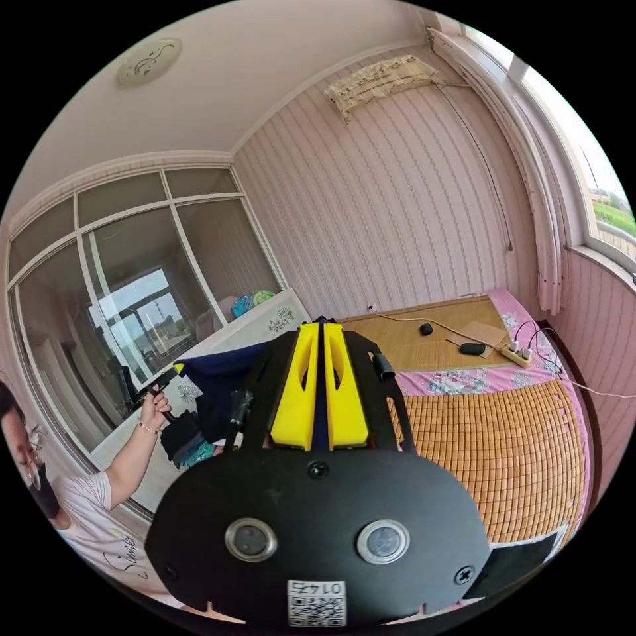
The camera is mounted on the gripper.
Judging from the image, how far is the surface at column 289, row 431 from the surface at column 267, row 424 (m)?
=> 0.008 m.
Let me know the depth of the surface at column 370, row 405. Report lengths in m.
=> 0.067 m.
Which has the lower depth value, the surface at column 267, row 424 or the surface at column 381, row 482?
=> The surface at column 381, row 482.
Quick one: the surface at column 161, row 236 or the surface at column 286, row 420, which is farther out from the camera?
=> The surface at column 161, row 236.
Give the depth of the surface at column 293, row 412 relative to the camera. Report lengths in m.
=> 0.066 m.
